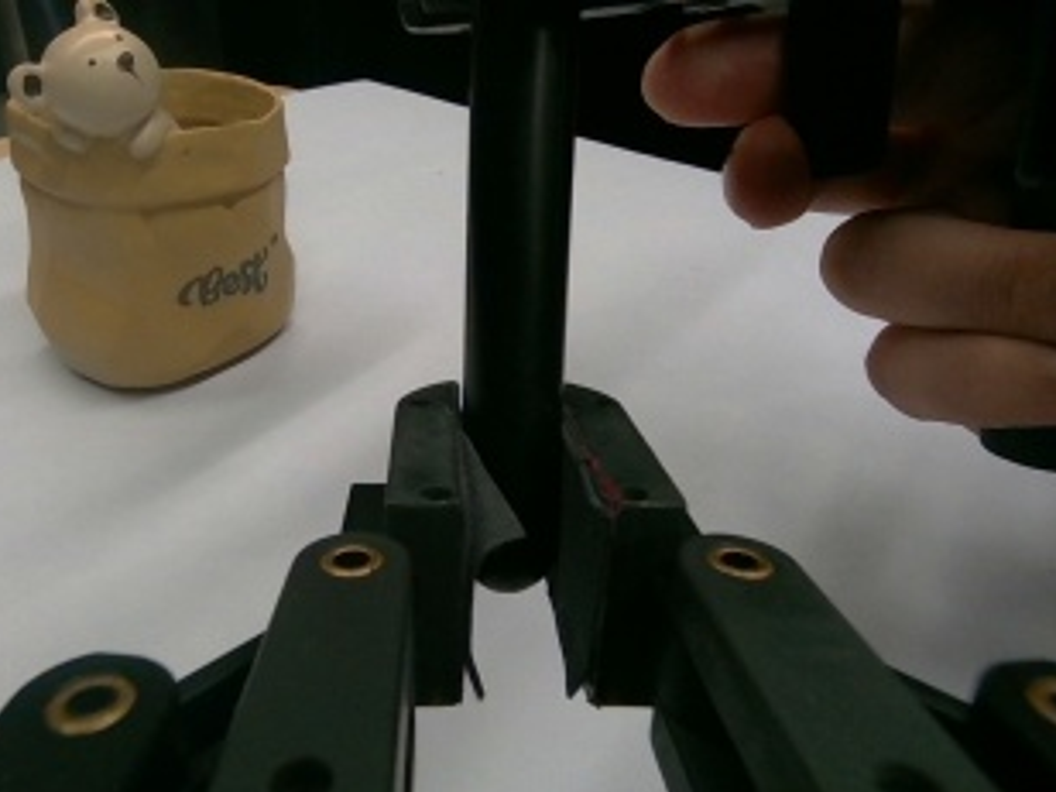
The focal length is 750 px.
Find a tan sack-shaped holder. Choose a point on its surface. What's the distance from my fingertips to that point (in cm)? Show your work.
Where the fingertips would meet: pixel (493, 462), depth: about 11.4 cm
Tan sack-shaped holder: pixel (159, 231), depth: about 20.2 cm
Forward = object depth - fingertip depth = 20.2 - 11.4 = 8.8 cm
Right of the fingertips: about -8.3 cm
Down from the fingertips: about -5.7 cm
Total distance = sqrt(forward^2 + right^2 + down^2) = sqrt(8.8^2 + (-8.3)^2 + (-5.7)^2) = 13.4 cm
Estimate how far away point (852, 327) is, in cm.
30.0
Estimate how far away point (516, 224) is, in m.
0.073
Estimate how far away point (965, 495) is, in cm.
21.9
